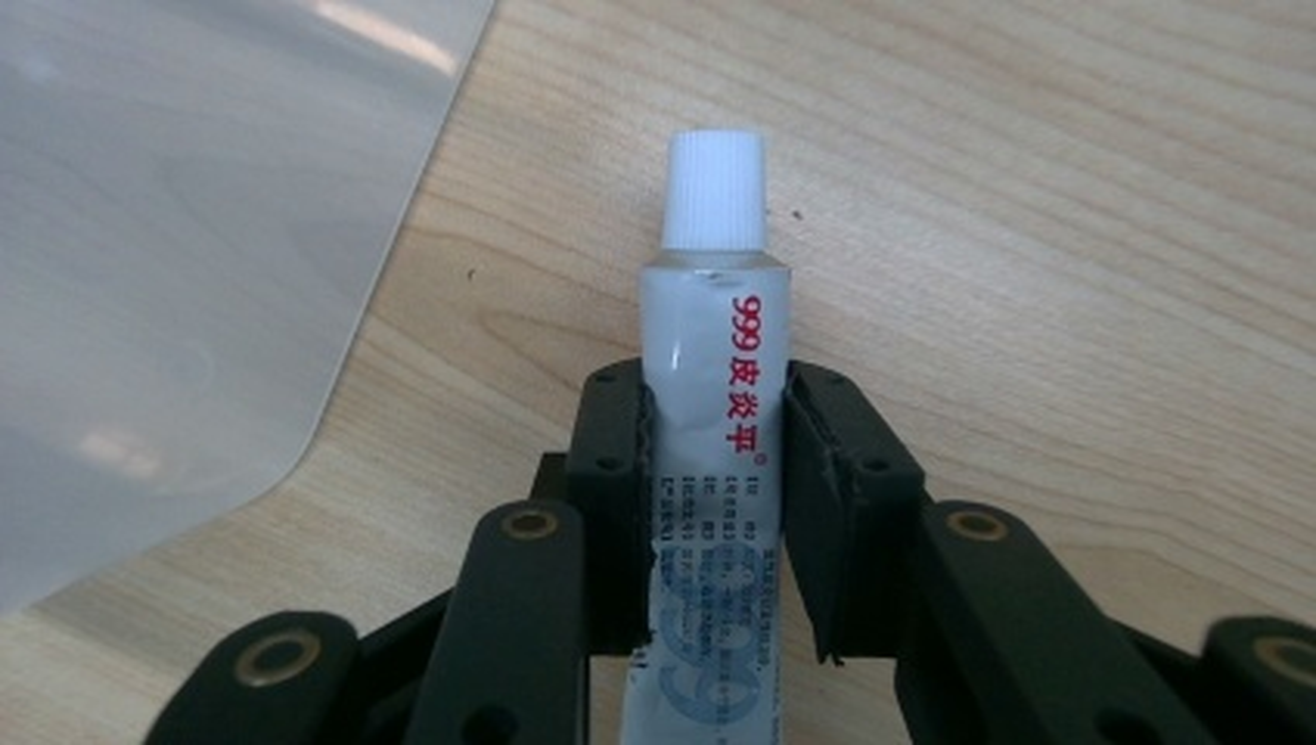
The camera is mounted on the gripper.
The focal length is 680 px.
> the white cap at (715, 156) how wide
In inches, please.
about 0.5 in
